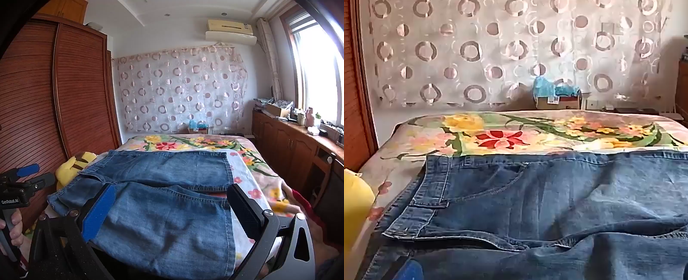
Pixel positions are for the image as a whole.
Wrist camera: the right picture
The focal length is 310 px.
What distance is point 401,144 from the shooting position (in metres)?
1.247

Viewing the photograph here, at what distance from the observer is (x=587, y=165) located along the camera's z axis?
0.522m

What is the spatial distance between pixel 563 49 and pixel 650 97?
767mm

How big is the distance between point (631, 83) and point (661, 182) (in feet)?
6.244

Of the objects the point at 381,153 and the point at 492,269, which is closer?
the point at 492,269

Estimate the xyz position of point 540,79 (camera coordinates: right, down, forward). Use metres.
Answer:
(0.171, -0.434, 2.212)

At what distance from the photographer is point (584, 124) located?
1505mm

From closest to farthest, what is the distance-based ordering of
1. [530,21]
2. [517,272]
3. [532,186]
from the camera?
[517,272]
[532,186]
[530,21]

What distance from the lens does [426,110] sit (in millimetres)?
2278

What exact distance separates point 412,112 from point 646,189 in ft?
6.862

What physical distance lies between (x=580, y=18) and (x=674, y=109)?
3.424 feet

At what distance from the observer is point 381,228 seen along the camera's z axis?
1.235ft

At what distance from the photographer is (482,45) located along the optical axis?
83.58 inches

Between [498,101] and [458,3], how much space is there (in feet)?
2.537

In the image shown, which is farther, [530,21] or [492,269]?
[530,21]

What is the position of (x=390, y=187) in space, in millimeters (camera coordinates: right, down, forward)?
(-214, 74, 494)

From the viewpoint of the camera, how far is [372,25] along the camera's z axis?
6.623 feet

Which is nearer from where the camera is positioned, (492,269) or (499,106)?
(492,269)

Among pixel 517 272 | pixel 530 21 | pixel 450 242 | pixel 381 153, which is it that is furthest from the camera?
pixel 530 21

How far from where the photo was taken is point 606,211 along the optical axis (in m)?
0.391

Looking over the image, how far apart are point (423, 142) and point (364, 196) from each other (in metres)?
0.637

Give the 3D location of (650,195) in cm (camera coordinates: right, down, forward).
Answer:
(20.7, 8.5, 44.8)

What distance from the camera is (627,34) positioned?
6.791 feet
